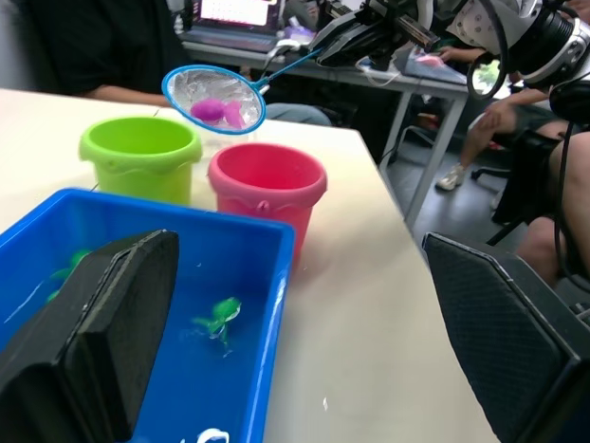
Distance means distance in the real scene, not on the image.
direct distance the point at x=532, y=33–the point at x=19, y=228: 45.5 cm
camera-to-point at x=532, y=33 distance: 33.9 cm
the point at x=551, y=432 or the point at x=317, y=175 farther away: The point at x=317, y=175
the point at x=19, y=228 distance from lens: 25.4 cm
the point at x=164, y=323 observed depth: 8.8 cm
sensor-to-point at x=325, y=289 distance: 36.4 cm
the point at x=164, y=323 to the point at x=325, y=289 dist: 28.5 cm
